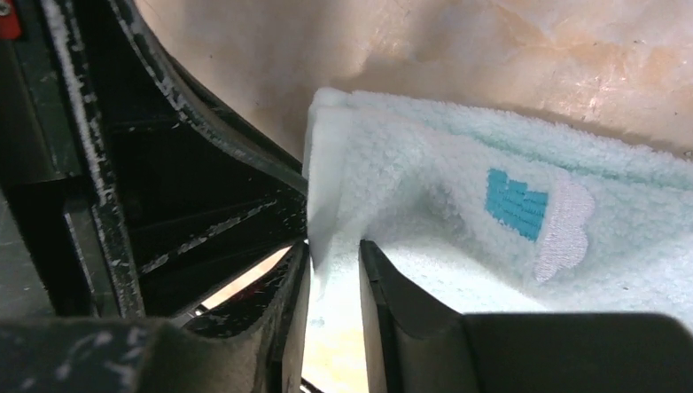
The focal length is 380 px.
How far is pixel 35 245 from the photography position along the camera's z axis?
76 millimetres

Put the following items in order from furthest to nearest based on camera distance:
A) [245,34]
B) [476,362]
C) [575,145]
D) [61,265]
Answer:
[245,34]
[575,145]
[61,265]
[476,362]

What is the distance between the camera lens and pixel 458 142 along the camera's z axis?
0.397 ft

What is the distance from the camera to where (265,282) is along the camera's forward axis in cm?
9.8

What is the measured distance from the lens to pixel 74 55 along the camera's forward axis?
0.064 m

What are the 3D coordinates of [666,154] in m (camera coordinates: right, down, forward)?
(0.097, -0.013, 0.115)

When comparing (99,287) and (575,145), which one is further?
(575,145)

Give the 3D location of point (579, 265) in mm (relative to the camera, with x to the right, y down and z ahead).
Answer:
(72, 22, 118)

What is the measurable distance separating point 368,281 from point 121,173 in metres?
0.069

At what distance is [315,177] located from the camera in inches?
4.84

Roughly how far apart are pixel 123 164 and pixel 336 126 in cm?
5.9

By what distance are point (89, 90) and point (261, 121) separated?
93 mm

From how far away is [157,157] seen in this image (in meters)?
0.090

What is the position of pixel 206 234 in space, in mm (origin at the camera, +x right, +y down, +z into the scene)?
(-40, 11, 111)

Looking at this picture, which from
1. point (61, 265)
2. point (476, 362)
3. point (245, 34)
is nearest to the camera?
point (476, 362)

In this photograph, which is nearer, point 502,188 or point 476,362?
point 476,362

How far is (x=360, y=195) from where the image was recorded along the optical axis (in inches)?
5.09

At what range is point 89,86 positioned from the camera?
6.7 centimetres

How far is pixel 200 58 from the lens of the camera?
15.2cm

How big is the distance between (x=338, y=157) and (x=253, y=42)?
2.28 inches

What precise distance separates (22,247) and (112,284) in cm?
2.1

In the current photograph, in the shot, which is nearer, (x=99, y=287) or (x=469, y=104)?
(x=99, y=287)

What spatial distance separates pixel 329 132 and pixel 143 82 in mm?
55
